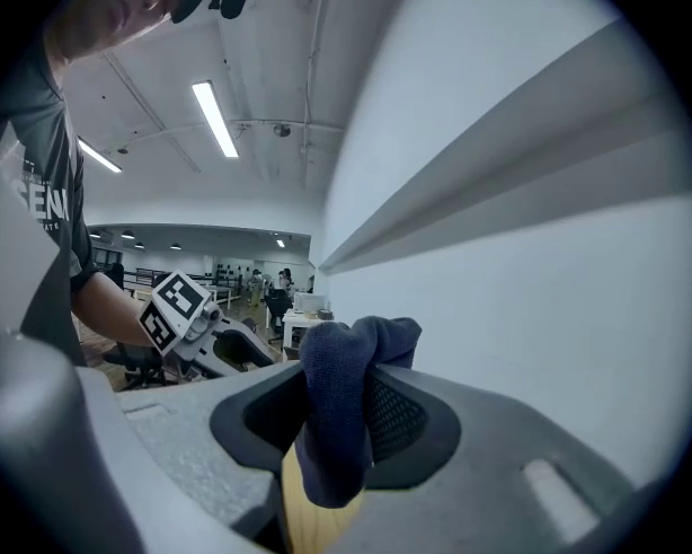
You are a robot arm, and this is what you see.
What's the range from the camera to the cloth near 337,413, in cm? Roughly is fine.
Roughly 8 centimeters

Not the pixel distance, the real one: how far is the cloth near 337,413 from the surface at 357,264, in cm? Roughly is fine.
Roughly 126 centimeters

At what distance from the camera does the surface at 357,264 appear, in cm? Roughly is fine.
Roughly 132 centimeters

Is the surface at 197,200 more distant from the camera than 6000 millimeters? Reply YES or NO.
NO

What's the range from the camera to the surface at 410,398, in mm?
Roughly 61 millimeters

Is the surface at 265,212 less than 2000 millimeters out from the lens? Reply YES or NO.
NO

